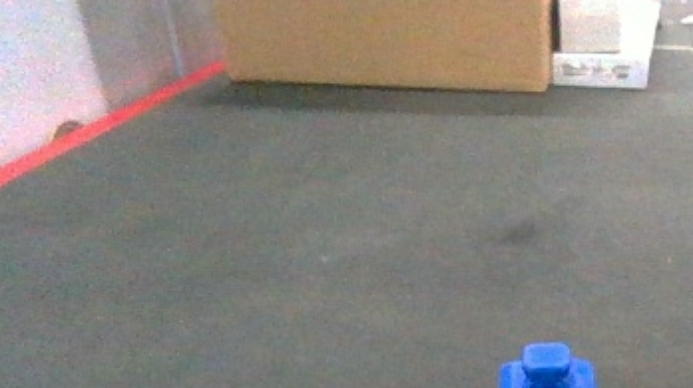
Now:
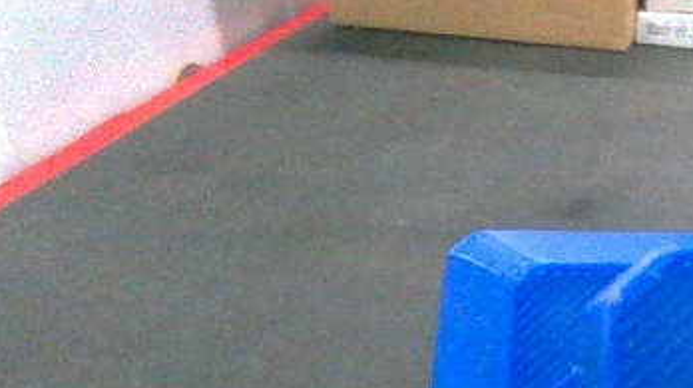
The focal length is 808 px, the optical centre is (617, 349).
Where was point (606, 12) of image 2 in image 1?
[521, 53]
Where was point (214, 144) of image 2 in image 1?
[100, 196]
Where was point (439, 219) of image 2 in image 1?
[366, 254]
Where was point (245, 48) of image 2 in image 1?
[132, 106]
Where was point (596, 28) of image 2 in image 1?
[512, 70]
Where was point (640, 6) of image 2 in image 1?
[554, 48]
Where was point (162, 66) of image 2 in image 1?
[37, 122]
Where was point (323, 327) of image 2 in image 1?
[244, 369]
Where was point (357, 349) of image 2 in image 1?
out of view
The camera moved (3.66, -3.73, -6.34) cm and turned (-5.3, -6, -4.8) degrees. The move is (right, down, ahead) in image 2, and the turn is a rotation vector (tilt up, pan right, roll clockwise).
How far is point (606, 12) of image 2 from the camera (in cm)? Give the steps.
Same point in image 1: (521, 53)
Lens distortion: small
Corrected for the turn = (521, 53) rotated by (5.3, 6, 4.8) degrees = (633, -37)
Disparity in y = -37 - 12 = -49 px
Pixels from centre = -37 - 349 = -386 px
Depth = (focal length * move down - pixels from centre * move ahead) / disparity = (808 * (-3.73) - (-386) * (-6.34)) / (-49) = (-3013.84 - 2447.24) / (-49) = -5461.08 / (-49) = 111.5 cm
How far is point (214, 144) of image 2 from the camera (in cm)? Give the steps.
Same point in image 1: (100, 196)
Lens distortion: small
Corrected for the turn = (100, 196) rotated by (5.3, 6, 4.8) degrees = (218, 90)
Disparity in y = 90 - 144 = -54 px
Pixels from centre = 90 - 349 = -259 px
Depth = (focal length * move down - pixels from centre * move ahead) / disparity = (808 * (-3.73) - (-259) * (-6.34)) / (-54) = (-3013.84 - 1642.06) / (-54) = -4655.9 / (-54) = 86.2 cm
